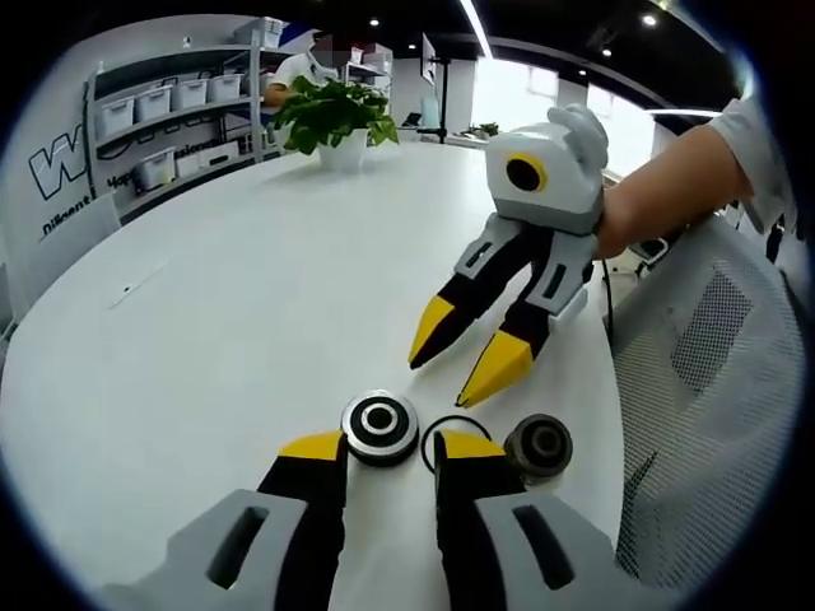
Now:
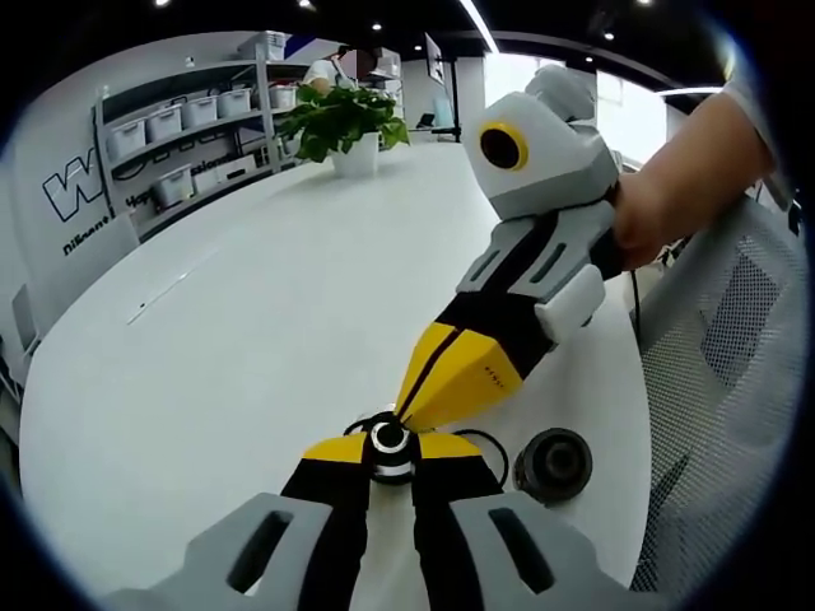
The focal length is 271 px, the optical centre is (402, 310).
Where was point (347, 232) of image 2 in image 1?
[336, 226]
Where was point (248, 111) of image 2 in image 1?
[237, 97]
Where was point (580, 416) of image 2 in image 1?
[560, 405]
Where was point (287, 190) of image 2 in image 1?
[274, 180]
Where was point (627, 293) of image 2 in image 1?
[601, 299]
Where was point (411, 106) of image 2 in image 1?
[399, 104]
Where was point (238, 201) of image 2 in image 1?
[225, 188]
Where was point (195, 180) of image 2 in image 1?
[178, 163]
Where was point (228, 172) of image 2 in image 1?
[211, 158]
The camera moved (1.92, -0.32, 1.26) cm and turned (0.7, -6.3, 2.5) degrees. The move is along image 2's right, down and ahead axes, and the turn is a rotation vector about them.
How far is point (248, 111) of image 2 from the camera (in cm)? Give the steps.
Match in image 1: (237, 97)
Lens distortion: too large to triangulate
Depth by eye: about 149.5 cm
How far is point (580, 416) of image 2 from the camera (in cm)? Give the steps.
Match in image 1: (560, 405)
Lens distortion: too large to triangulate
Depth by eye: about 13.7 cm
